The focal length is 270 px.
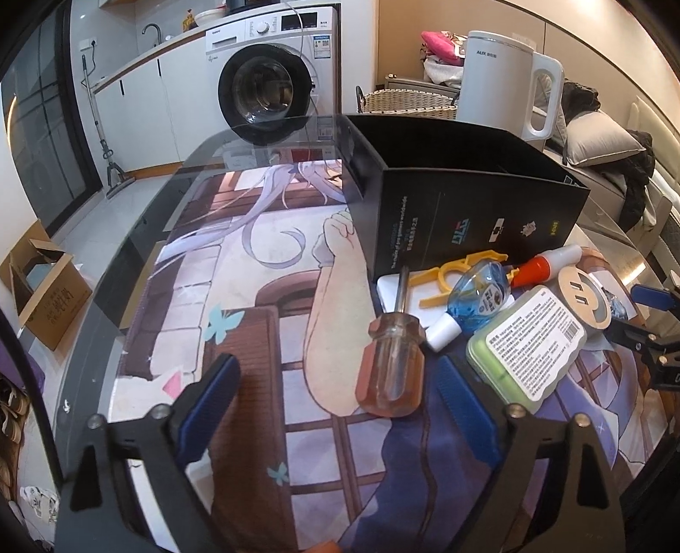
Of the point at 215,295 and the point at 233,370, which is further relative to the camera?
the point at 215,295

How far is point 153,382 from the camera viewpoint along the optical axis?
0.12m

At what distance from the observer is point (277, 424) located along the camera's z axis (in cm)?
10.7

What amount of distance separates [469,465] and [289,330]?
0.390ft

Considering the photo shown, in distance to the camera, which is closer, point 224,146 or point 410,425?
point 410,425

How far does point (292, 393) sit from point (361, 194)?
0.12 metres

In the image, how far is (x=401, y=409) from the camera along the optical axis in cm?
9.8

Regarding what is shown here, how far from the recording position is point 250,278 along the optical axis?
0.17m

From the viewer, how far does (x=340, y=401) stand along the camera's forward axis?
4.57 inches

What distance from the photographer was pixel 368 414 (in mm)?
112

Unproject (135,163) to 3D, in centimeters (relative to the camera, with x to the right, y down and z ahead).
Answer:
(-153.0, -85.6, 141.0)

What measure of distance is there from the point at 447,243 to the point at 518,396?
98 mm

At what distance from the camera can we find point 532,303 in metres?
0.13

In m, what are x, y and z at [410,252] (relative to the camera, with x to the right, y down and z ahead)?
(0.042, -0.015, 0.154)

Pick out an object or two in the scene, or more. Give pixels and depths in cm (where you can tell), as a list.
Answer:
- label (531, 345): 11.3 cm
- black open box (467, 202): 13.1 cm
- yellow clip (454, 276)
- washing machine (273, 73): 95.5 cm
- clear orange handle (391, 366)
- cardboard box (44, 284)

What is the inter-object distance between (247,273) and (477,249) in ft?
0.51

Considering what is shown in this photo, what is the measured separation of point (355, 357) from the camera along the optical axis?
0.437ft

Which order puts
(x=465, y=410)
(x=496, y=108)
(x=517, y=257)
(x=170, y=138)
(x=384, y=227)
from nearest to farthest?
(x=465, y=410), (x=384, y=227), (x=517, y=257), (x=496, y=108), (x=170, y=138)
